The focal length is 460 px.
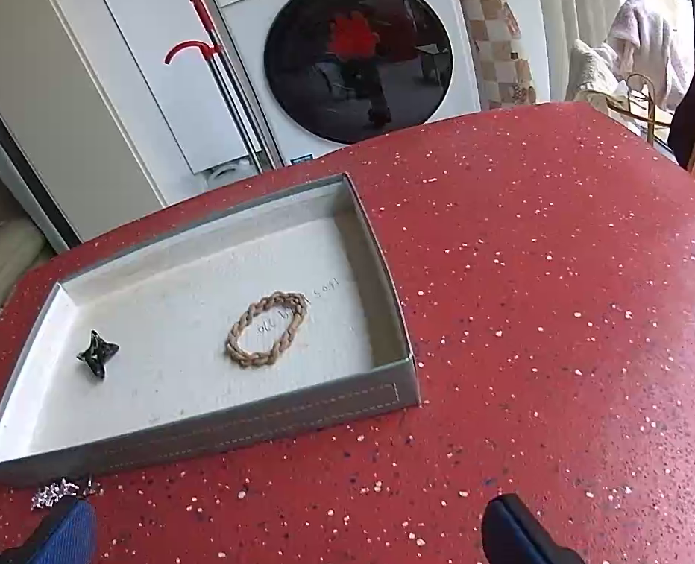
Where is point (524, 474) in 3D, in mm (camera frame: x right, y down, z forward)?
(84, 84, 186)

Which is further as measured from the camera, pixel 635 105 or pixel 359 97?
pixel 359 97

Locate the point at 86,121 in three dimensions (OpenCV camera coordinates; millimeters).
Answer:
(-554, -386, 859)

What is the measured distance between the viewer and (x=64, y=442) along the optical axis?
263 millimetres

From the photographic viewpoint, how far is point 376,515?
187mm

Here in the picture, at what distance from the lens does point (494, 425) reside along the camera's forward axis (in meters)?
0.21

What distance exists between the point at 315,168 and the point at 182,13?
88.4 cm

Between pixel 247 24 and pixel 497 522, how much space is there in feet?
3.98

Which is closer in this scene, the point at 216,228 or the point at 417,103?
the point at 216,228

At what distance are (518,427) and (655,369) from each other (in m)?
0.09

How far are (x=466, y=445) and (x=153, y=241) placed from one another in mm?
308

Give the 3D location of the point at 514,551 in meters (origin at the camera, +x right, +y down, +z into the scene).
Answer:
(0.038, 0.055, 0.082)

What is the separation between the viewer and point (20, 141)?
2.780 ft

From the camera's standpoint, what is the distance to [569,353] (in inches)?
9.07

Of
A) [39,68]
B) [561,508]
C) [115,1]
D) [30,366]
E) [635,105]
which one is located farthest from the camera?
[115,1]

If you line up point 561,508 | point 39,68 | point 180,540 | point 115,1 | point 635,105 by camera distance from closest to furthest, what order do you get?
point 561,508, point 180,540, point 635,105, point 39,68, point 115,1

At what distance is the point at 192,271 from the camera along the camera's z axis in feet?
1.24

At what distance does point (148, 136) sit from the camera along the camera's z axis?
3.438 feet

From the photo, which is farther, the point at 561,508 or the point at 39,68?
the point at 39,68

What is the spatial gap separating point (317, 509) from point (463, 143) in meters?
0.38

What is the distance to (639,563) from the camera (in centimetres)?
13.8

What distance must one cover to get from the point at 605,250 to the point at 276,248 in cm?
25.1

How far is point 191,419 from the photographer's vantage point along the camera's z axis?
21.0 centimetres
